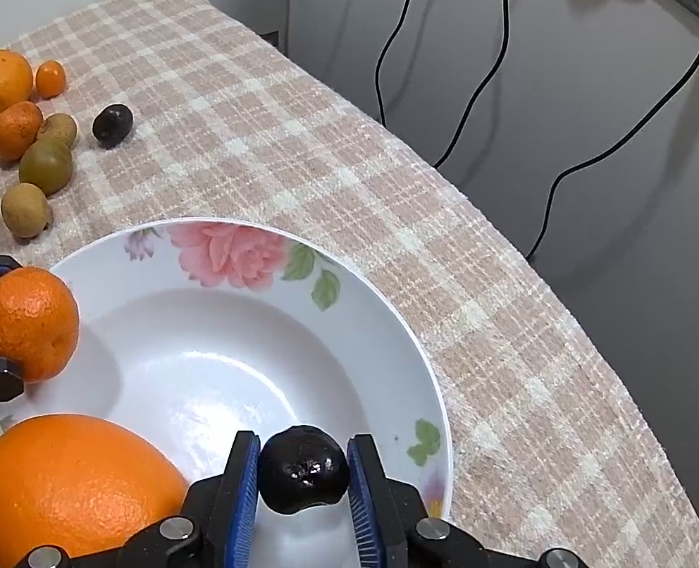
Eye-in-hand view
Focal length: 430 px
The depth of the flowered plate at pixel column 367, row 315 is 16 cm.
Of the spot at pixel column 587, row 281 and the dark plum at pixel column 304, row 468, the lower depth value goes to the dark plum at pixel column 304, row 468.
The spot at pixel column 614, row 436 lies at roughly 19 cm from the camera.
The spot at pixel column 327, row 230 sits 21 cm from the camera.
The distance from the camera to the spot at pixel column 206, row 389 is 16 cm.
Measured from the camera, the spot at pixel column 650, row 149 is 27 cm away.
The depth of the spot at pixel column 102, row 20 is 31 cm.
